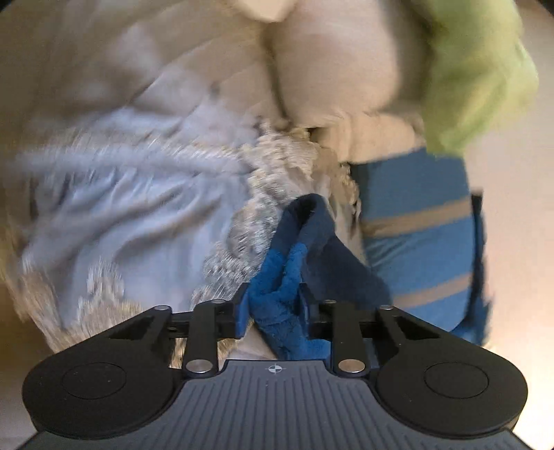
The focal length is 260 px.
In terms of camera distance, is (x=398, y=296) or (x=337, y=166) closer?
(x=337, y=166)

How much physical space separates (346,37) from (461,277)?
2.037ft

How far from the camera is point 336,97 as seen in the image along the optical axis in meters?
0.231

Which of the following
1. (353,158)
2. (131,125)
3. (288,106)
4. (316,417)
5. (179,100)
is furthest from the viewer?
(353,158)

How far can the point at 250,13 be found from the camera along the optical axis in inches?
6.78

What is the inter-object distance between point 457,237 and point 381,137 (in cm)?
35.9

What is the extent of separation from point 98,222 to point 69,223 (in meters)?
0.016

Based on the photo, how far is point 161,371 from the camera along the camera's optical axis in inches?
2.13

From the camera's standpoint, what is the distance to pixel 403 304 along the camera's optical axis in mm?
563

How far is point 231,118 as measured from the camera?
20.5cm

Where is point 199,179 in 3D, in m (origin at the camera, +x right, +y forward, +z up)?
(-0.045, 0.151, 0.031)

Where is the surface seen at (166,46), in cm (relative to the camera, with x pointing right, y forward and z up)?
(-7.4, 13.4, 12.8)

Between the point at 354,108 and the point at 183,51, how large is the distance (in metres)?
0.176

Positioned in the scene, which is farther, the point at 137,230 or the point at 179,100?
the point at 179,100

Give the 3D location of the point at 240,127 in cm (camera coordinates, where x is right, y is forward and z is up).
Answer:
(-2.9, 21.6, 9.1)

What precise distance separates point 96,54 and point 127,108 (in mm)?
42

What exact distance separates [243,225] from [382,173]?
1.446 feet

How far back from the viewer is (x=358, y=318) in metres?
0.088

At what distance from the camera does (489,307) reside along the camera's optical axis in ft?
1.839

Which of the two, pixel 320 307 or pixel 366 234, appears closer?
pixel 320 307

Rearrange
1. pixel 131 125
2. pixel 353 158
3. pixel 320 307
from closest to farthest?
pixel 320 307 < pixel 131 125 < pixel 353 158

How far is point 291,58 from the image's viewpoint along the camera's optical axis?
0.222 metres

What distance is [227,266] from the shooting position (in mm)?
144
